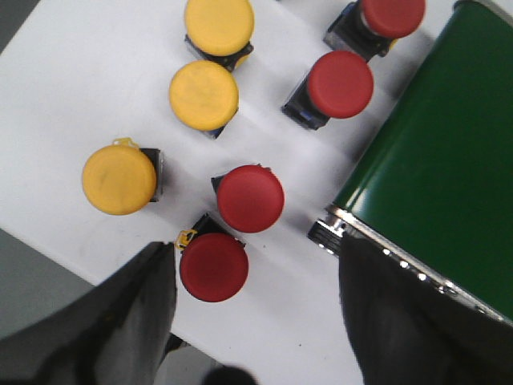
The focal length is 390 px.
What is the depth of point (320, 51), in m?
0.30
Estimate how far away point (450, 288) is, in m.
0.25
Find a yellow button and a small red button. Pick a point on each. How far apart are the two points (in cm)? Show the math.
Yellow button: pixel (220, 26), depth ≈ 21.6 cm
Small red button: pixel (393, 19), depth ≈ 22.9 cm
Gap across the image ≈ 9.9 cm
Depth gap = 22.9 - 21.6 = 1.3 cm
Total distance = √(gap across the image² + depth gap²) = √(9.9² + 1.3²) = 10.0 cm
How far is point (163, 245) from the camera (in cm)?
10.6
